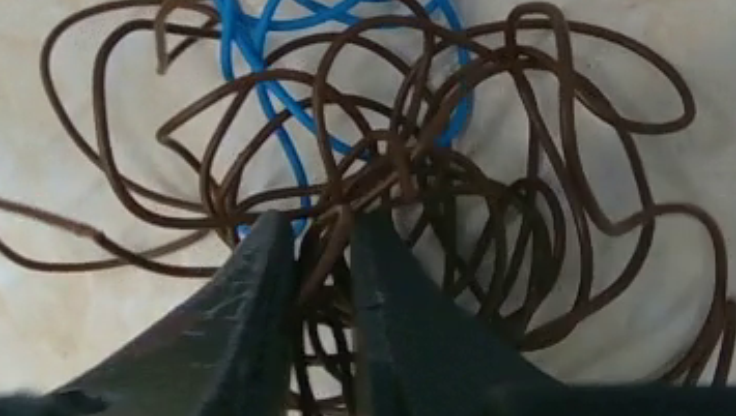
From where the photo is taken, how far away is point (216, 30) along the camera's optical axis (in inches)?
7.00

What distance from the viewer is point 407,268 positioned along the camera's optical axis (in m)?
0.12

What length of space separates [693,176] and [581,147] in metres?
0.02

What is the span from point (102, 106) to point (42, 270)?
1.55 inches

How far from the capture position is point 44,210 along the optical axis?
7.73 inches

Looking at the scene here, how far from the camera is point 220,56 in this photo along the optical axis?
0.18m

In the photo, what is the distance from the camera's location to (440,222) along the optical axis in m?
0.16

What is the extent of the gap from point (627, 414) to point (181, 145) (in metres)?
0.16

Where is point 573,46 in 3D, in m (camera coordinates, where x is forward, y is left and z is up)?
(0.156, -0.036, 0.028)

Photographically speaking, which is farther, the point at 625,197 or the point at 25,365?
the point at 25,365

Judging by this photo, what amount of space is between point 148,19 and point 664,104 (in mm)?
103

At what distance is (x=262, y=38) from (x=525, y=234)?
2.45 inches

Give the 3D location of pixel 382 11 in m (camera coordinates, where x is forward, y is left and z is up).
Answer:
(0.165, -0.003, 0.037)

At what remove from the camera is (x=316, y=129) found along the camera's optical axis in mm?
167

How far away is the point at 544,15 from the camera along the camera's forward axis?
0.16 metres

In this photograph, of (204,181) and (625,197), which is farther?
(204,181)

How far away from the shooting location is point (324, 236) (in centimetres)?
15.4

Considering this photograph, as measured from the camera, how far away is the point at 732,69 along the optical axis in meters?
0.15

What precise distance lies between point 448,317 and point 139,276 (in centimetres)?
10.7

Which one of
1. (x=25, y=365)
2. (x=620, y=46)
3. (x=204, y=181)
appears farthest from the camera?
(x=25, y=365)

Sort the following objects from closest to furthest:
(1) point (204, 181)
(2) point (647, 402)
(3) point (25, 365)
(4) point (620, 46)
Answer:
(2) point (647, 402) → (4) point (620, 46) → (1) point (204, 181) → (3) point (25, 365)

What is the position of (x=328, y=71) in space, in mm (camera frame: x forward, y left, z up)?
(168, 8, 26)

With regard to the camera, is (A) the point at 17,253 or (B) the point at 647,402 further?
(A) the point at 17,253
